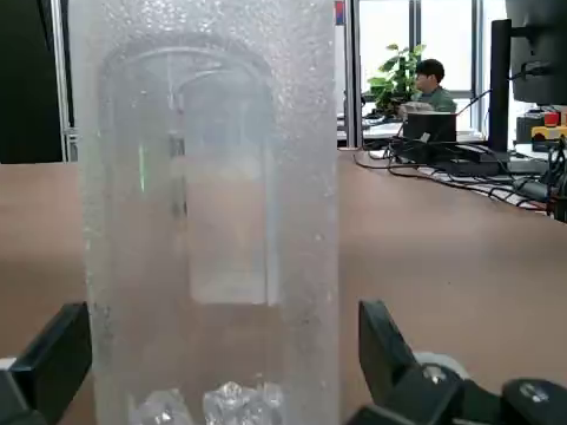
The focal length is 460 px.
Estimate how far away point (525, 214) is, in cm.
61.3
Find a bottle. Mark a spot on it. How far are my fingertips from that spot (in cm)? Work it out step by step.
Where the fingertips would meet: pixel (228, 307), depth: about 15.6 cm
Bottle: pixel (200, 8), depth: about 12.4 cm
Forward = object depth - fingertip depth = 12.4 - 15.6 = -3.2 cm
Right of the fingertips: about -0.6 cm
Down from the fingertips: about -9.2 cm
Straight-line distance = sqrt(forward^2 + right^2 + down^2) = sqrt((-3.2)^2 + (-0.6)^2 + (-9.2)^2) = 9.8 cm
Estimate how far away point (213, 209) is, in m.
0.132
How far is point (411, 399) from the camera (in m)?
0.090
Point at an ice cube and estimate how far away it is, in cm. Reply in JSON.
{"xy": [164, 410], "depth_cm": 13.3}
